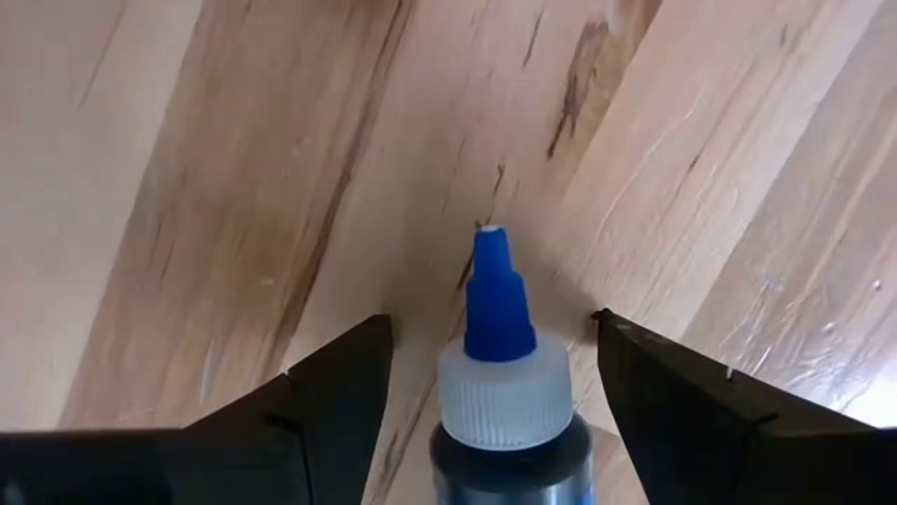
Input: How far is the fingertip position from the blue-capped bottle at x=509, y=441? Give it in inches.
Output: 1.1
